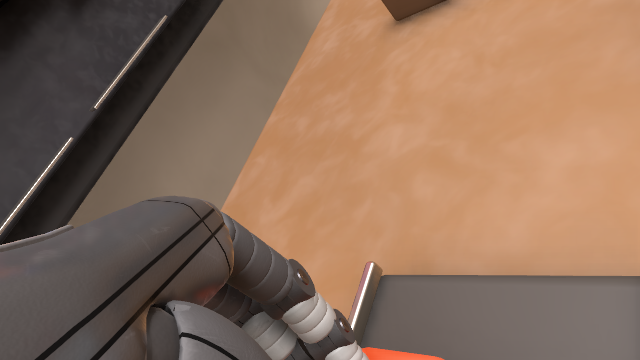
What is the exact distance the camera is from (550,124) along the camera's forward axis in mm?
268

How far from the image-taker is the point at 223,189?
5.897 feet

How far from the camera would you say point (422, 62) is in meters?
0.391

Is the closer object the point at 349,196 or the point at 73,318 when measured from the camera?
the point at 73,318

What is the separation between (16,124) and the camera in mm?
688

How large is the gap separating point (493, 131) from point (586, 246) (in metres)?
0.099

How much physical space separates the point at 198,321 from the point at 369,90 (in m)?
0.361

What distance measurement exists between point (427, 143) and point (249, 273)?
224mm

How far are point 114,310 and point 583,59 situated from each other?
0.294m

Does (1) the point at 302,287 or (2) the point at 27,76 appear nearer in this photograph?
(1) the point at 302,287

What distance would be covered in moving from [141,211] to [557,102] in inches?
9.85

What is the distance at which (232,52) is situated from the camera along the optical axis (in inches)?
75.24

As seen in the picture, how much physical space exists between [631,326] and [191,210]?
155mm

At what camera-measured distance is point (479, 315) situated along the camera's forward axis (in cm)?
20.7

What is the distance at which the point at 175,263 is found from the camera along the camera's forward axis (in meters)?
0.087

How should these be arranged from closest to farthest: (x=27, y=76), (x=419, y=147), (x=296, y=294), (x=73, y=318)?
(x=73, y=318)
(x=296, y=294)
(x=419, y=147)
(x=27, y=76)

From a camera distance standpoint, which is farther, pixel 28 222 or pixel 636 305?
pixel 28 222

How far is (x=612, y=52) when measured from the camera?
0.271 meters

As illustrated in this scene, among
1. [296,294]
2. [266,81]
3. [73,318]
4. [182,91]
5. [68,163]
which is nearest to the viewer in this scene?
[73,318]

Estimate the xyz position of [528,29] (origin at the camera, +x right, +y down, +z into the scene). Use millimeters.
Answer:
(141, -102, 331)

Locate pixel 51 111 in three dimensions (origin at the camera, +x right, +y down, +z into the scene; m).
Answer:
(-0.398, -0.102, 0.723)

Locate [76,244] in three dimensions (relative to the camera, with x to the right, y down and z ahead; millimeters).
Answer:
(-38, 10, 75)

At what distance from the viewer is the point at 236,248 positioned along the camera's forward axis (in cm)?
12.3
